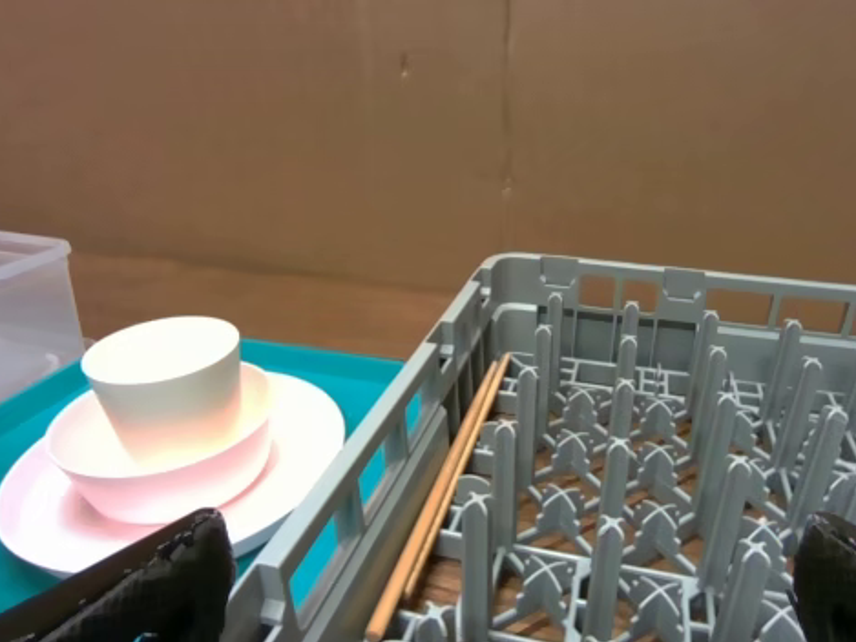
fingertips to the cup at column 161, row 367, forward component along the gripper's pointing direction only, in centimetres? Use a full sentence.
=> Ignoring sideways offset, the cup at column 161, row 367 is ahead of the fingertips along the gripper's pointing direction by 20.5 cm.
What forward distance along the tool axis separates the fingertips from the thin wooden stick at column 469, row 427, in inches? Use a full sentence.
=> Along the gripper's pointing direction, the thin wooden stick at column 469, row 427 lies ahead of the fingertips by 9.3 in.
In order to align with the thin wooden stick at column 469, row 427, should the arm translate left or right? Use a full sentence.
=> To grasp the thin wooden stick at column 469, row 427, the jaws have to slide left.
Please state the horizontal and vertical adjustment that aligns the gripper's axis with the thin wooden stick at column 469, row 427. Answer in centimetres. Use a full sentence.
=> The alignment correction needed for the thin wooden stick at column 469, row 427 in gripper coordinates is 2.7 cm to the left and 13.9 cm down.
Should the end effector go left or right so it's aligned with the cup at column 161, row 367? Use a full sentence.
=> For alignment with the cup at column 161, row 367, the direction of travel is left.
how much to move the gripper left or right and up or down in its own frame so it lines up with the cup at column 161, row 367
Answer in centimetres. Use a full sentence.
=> The sideways and vertical offset from the gripper's axis to the cup at column 161, row 367 is 18.9 cm to the left and 8.1 cm down.
